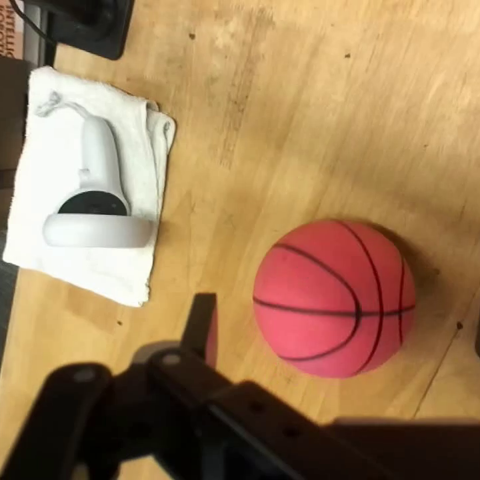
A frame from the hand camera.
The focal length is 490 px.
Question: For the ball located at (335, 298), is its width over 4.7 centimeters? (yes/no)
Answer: Yes

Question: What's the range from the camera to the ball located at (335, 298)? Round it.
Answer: 12 inches

